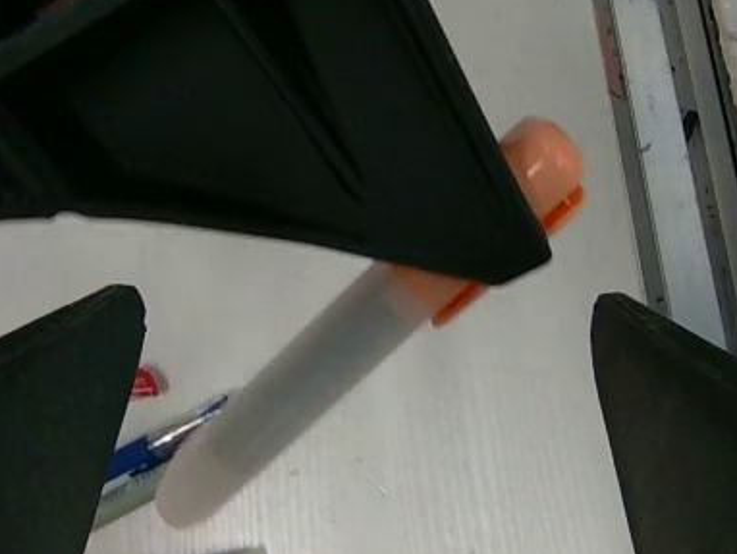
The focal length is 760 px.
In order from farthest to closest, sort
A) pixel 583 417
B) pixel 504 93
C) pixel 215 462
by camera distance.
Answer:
pixel 504 93
pixel 583 417
pixel 215 462

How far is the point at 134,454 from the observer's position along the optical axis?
12.15 inches

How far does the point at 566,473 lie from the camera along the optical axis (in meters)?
0.296

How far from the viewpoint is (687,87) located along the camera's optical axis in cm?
32.9

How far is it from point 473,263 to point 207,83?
0.055 metres

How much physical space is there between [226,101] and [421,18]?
3.1 cm

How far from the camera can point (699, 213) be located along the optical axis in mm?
320

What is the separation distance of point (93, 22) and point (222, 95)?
0.022 m

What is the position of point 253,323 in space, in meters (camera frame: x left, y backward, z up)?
(0.047, -0.317, -0.019)

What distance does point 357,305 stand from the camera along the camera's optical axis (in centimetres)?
15.2

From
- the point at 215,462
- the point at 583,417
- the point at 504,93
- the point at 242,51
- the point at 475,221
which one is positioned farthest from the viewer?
the point at 504,93

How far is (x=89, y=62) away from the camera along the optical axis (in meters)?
0.107

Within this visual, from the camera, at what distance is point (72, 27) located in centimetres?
9.3

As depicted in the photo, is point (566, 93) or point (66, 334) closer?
point (66, 334)

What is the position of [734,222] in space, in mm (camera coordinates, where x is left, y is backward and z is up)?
(-155, -313, 23)

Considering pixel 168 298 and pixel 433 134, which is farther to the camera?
pixel 168 298

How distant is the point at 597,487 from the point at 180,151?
0.236m

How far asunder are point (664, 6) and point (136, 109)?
0.298 metres

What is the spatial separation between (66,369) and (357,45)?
6.7cm

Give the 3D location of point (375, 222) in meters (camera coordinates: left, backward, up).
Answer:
(-0.001, -0.127, 0.009)

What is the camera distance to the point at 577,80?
31.7 centimetres

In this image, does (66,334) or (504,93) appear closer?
(66,334)

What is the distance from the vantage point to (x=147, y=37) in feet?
0.345
